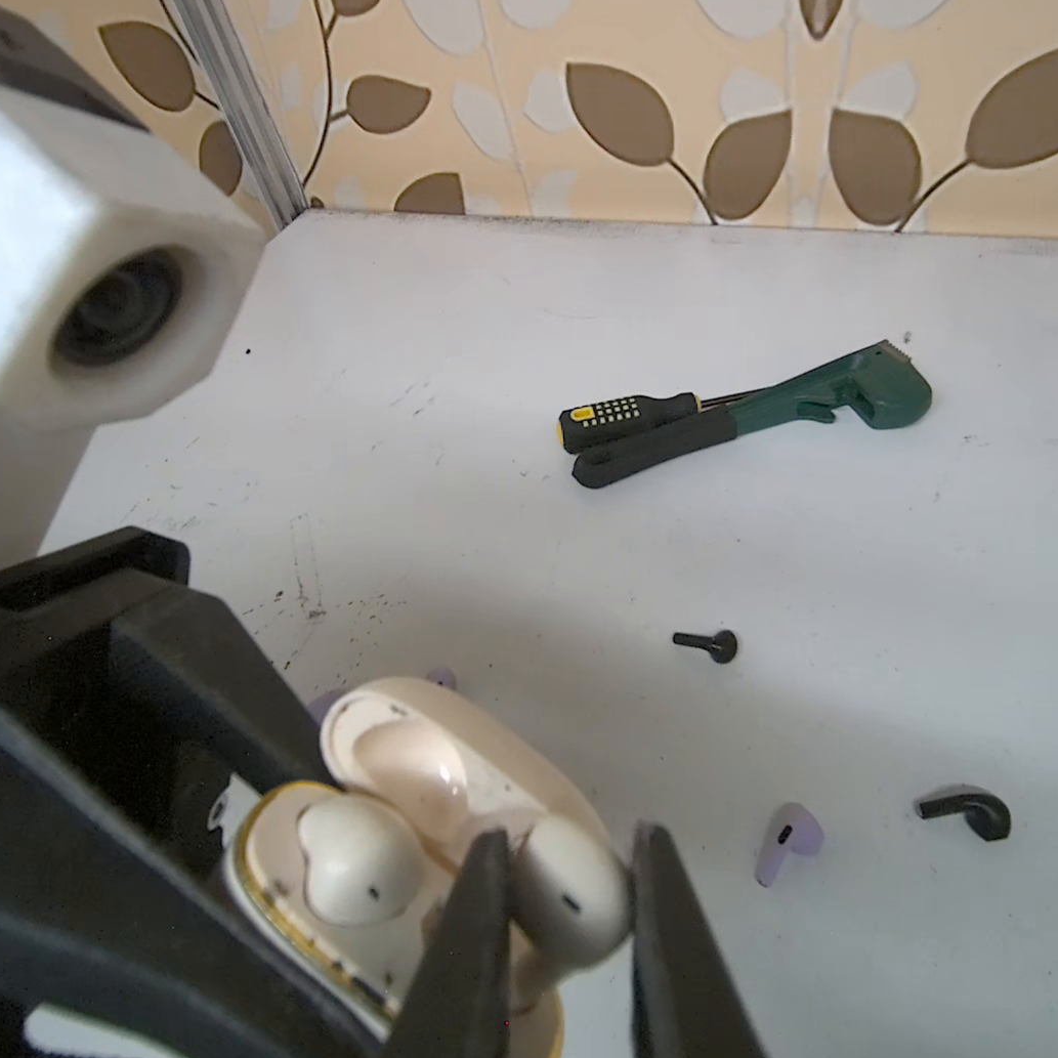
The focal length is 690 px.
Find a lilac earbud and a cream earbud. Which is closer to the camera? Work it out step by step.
Lilac earbud: at (793, 826), depth ~ 28.0 cm
Cream earbud: at (355, 839), depth ~ 9.5 cm
Comparison: 9.5 < 28.0
Answer: cream earbud
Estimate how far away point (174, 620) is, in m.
0.123
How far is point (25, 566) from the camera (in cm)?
12.5
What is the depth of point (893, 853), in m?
0.279
